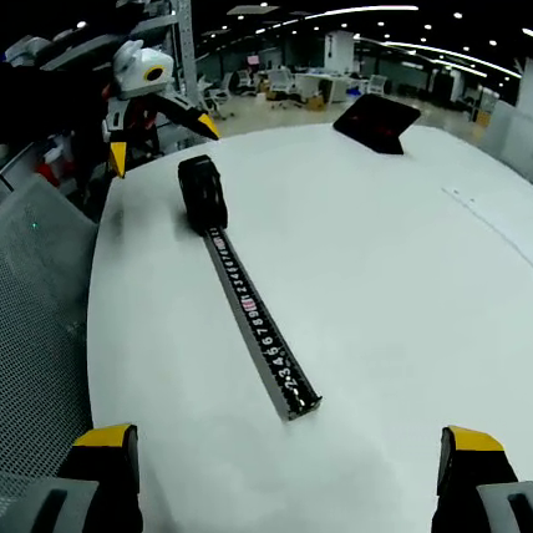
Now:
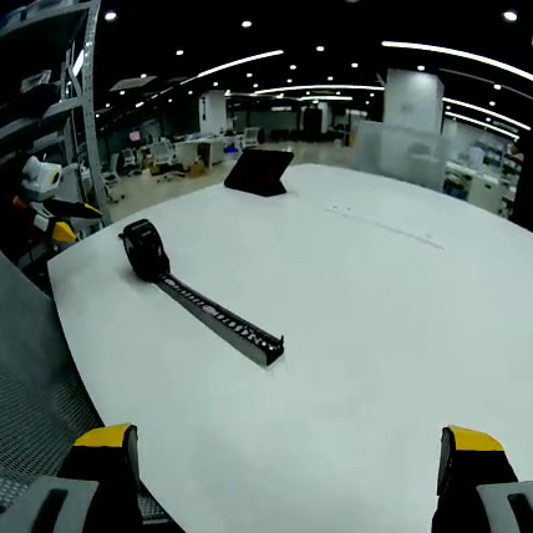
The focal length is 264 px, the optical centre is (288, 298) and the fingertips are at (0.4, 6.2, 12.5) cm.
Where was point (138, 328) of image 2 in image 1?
[163, 296]
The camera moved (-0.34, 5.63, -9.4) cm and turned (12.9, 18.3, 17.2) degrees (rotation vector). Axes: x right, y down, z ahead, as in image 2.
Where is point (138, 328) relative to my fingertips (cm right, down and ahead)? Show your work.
Same point in image 1: (163, 296)
Lens distortion: large, but it has little effect on this depth
With the camera's turn undone = (163, 296) rotated by (-12.9, -18.3, -17.2) degrees = (45, 428)
Shift in y = 428 − 328 = 100 px
Pixels from centre = 428 − 298 = 130 px
Depth = (focal length × move down − pixels from centre × move ahead) / shift = (264 × 5.63 − 130 × (-9.4)) / 100 = (1486.32 − (-1222)) / 100 = 2708.32 / 100 = 27.1 cm
Right of the camera ≈ -17.4 cm
Down from the camera ≈ 3.4 cm
Offset = (right, down, depth) − fingertips = (-17.4, 3.4, 27.1) − (0.4, 6.2, 12.5) = (-17.8, -2.8, 14.6) cm
Between the fingers? no
